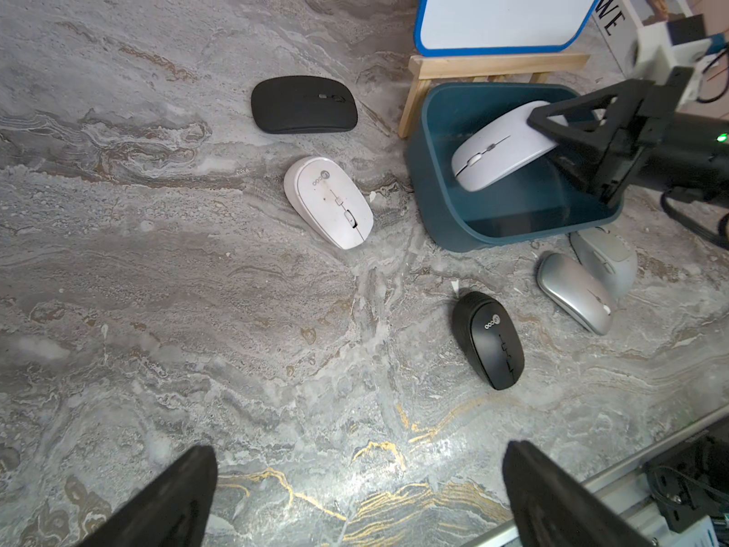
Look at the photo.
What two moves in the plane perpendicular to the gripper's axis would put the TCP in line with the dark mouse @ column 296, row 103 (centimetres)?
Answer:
left 6.4 cm, up 9.6 cm
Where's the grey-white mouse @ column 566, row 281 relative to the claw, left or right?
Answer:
right
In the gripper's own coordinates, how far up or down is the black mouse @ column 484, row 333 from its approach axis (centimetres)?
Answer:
down 9.2 cm
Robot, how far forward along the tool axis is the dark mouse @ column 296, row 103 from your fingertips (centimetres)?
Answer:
28.7 cm
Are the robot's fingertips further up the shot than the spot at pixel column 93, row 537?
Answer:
yes
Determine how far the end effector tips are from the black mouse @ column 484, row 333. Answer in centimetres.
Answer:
23.6 cm
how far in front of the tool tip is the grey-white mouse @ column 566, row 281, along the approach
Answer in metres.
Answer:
0.251 m
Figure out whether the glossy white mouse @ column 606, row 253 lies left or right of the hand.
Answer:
right
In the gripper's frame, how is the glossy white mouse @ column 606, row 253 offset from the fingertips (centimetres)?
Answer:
right 29.1 cm, down 5.1 cm, forward 27.2 cm
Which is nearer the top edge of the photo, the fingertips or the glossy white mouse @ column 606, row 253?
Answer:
the glossy white mouse @ column 606, row 253
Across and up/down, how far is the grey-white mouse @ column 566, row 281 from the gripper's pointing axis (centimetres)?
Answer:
right 23.9 cm, down 7.5 cm
